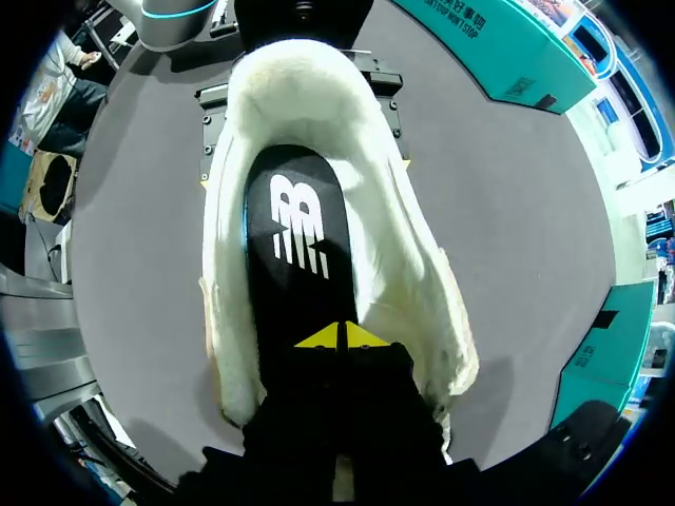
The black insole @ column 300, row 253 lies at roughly 116 mm from the camera.
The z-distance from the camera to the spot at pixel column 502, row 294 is 164 mm.
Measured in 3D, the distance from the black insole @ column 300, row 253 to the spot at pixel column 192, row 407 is 181 mm.
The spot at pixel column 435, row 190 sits 173 mm from the camera.
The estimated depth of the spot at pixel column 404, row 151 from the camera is 125 mm.
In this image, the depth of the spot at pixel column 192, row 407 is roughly 125 mm.
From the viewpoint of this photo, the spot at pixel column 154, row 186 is 153 mm away.
